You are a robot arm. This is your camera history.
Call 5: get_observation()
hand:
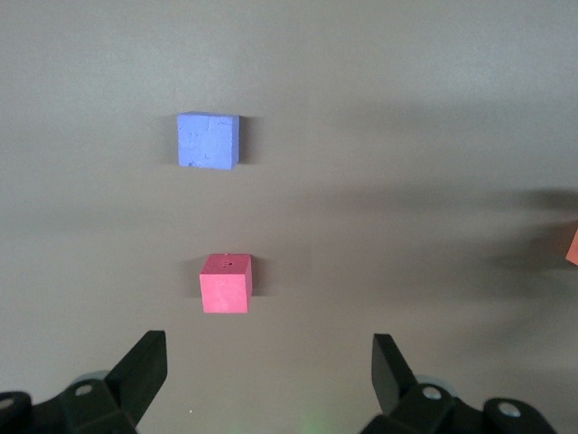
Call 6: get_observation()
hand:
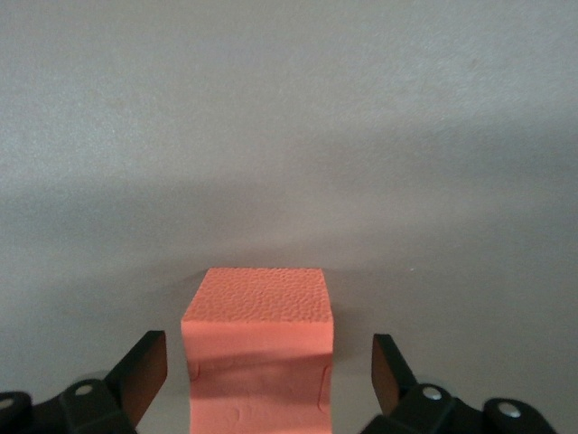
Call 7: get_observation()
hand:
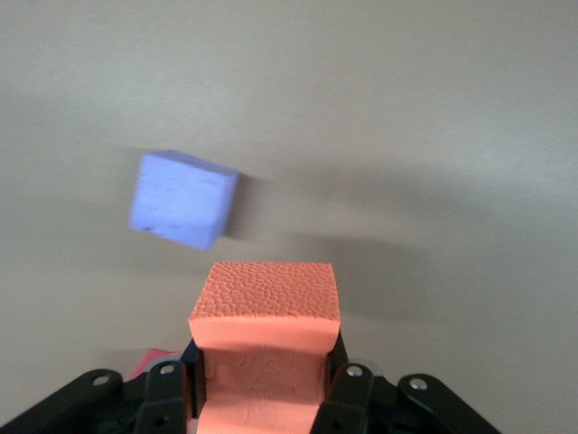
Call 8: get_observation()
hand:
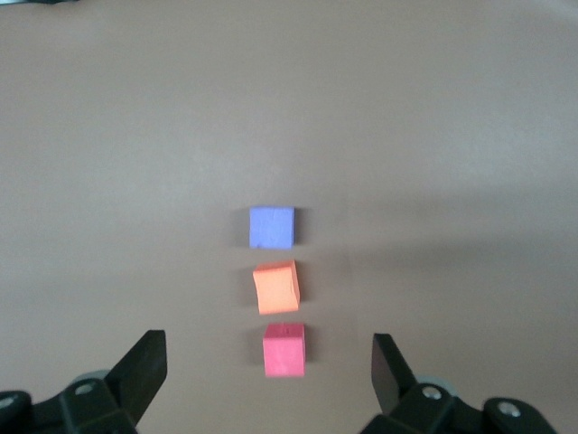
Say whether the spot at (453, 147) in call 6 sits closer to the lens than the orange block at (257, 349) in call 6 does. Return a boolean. False
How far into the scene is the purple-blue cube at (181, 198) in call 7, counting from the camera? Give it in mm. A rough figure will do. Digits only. 255
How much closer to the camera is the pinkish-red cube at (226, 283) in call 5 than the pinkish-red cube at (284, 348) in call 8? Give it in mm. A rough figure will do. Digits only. 69
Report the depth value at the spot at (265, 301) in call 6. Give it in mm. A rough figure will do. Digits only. 144
